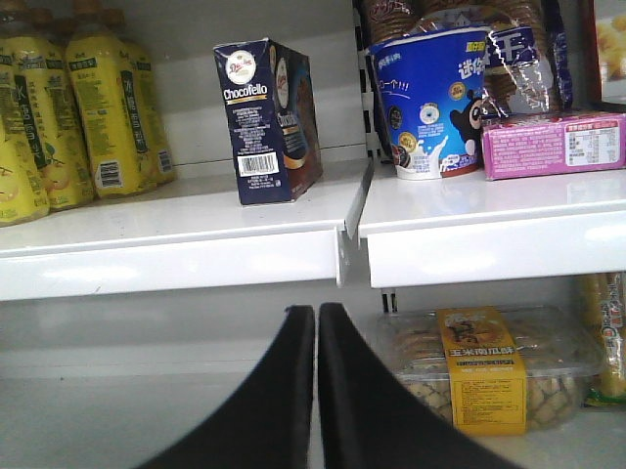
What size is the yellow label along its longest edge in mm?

Approximately 149 millimeters.

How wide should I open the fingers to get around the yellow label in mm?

Approximately 74 millimeters.

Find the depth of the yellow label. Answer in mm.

Approximately 484 millimeters.

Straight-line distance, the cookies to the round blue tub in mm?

Approximately 126 millimeters.

